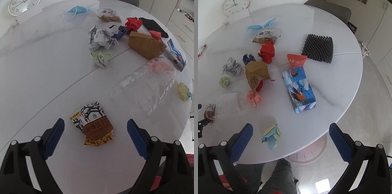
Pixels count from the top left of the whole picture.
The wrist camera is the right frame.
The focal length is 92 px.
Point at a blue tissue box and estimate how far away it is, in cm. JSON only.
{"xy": [298, 89], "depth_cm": 20.0}
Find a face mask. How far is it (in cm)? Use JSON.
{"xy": [259, 26], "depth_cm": 33.9}
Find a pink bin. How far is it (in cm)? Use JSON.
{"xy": [310, 152], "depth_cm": 44.8}
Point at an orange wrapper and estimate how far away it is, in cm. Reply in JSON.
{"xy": [296, 61], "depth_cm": 22.9}
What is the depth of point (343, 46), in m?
0.284
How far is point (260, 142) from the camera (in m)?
0.198
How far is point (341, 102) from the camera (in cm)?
21.6
